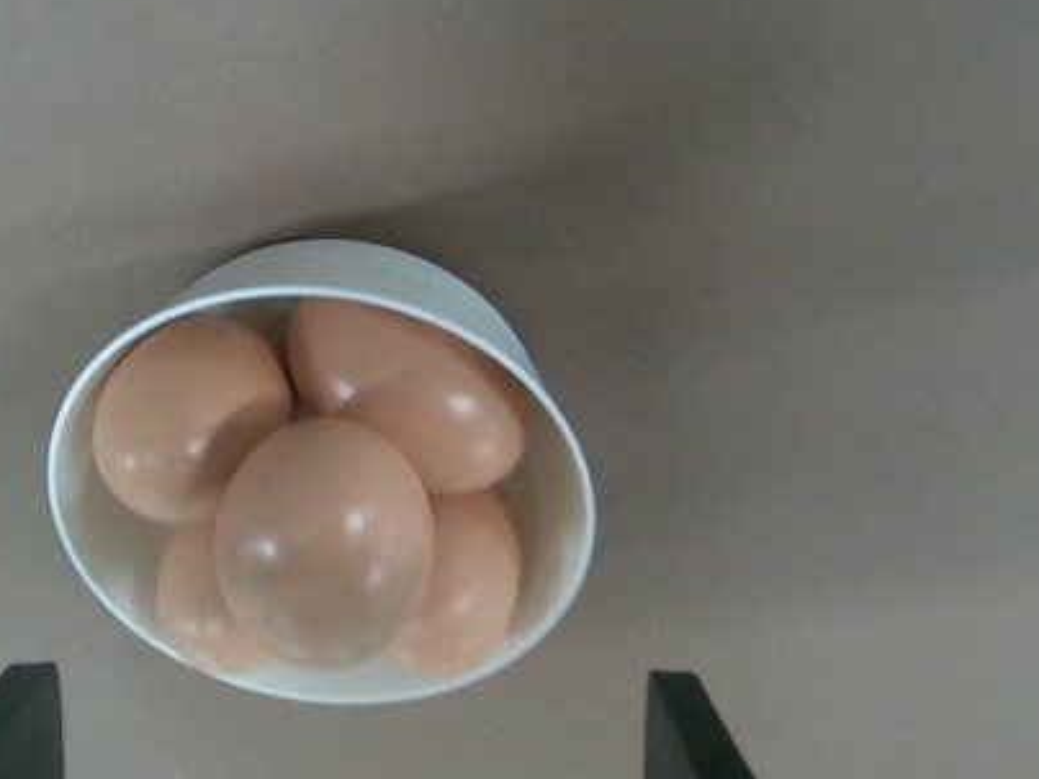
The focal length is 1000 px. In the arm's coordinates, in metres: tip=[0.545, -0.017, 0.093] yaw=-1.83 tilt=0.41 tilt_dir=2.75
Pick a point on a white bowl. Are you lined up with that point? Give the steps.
White bowl: at (117, 546)
Spot straight below the gripper: (377, 576)
Offset right in the picture ≈ -0.067 m
Offset up in the picture ≈ -0.028 m, ignoring height (the point only appears above the landing spot because of the viewpoint)
Picture right, in the arm's axes = (cos(yaw), sin(yaw)) = (cos(-1.83), sin(-1.83)) = (-0.256, -0.967)
Picture up, in the arm's axes = (-sin(yaw), cos(yaw)) = (0.967, -0.256)
Move = offset right × picture right + offset up × picture up = -0.067 × (-0.256, -0.967) + (-0.028) × (0.967, -0.256) = (-0.010, 0.072) m
New position = tip + move = (0.545, -0.017) + (-0.010, 0.072) = (0.535, 0.055) m
Length of the move = √((-0.010)² + 0.072²) = 0.073 m
Lined up (within 0.02 m)? 0.073 ≥ 0.02, so no
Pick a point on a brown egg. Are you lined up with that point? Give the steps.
Brown egg: at (322, 520)
Spot straight below the gripper: (377, 576)
Offset right in the picture ≈ -0.010 m
Offset up in the picture ≈ 0.012 m
Picture right, in the arm's axes = (cos(yaw), sin(yaw)) = (cos(-1.83), sin(-1.83)) = (-0.256, -0.967)
Picture up, in the arm's axes = (-sin(yaw), cos(yaw)) = (0.967, -0.256)
Move = offset right × picture right + offset up × picture up = -0.010 × (-0.256, -0.967) + 0.012 × (0.967, -0.256) = (0.014, 0.007) m
New position = tip + move = (0.545, -0.017) + (0.014, 0.007) = (0.559, -0.010) m
Length of the move = √(0.014² + 0.007²) = 0.016 m
Lined up (within 0.02 m)? 0.016 < 0.02, so yes
